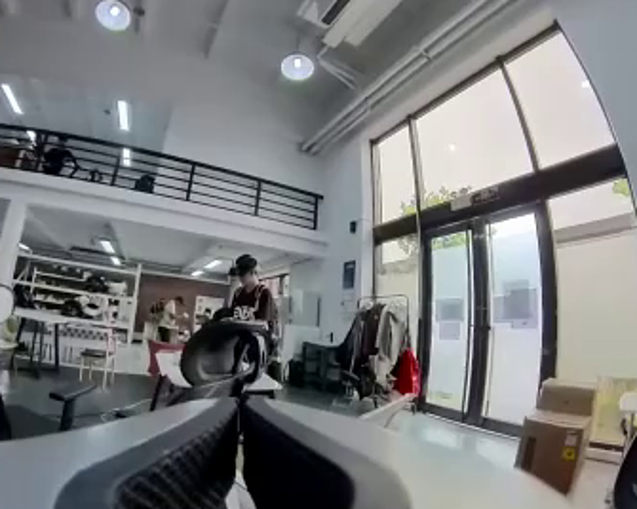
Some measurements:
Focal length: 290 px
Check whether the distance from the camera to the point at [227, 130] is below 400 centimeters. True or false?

false

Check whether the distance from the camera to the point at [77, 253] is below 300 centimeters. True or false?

false

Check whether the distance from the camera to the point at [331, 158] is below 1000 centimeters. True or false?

true

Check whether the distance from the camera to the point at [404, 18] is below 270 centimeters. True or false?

false

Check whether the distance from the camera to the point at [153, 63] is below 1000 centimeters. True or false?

true

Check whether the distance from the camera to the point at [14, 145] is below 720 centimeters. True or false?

true

